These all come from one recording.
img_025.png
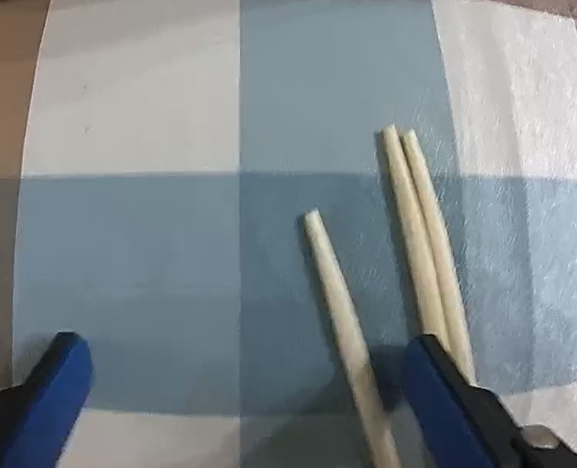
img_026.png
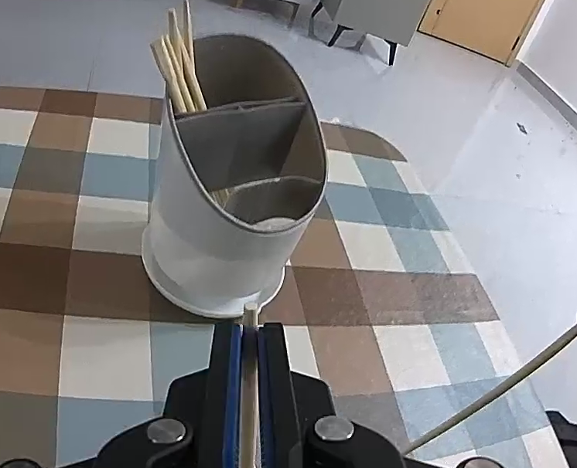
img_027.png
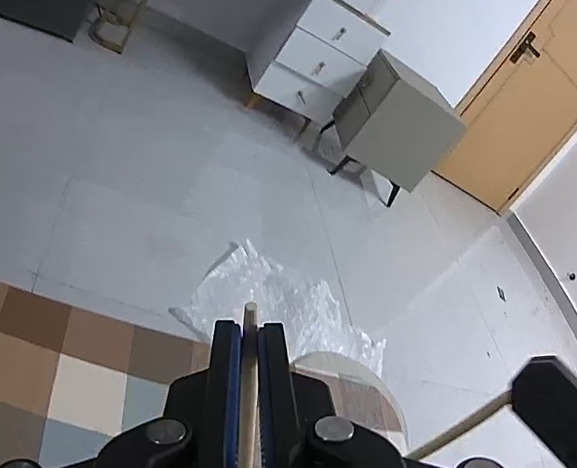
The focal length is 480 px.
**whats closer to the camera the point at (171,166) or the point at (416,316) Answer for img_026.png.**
point at (171,166)

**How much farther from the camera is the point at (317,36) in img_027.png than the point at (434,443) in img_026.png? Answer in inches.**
51.6

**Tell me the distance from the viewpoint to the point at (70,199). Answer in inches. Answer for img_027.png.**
38.5

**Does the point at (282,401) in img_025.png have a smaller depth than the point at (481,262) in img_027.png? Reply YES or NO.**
YES

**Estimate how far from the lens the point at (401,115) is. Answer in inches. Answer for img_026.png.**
63.4

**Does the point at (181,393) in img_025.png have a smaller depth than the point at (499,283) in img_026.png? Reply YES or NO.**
YES

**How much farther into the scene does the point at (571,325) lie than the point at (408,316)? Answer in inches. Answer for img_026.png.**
27.0

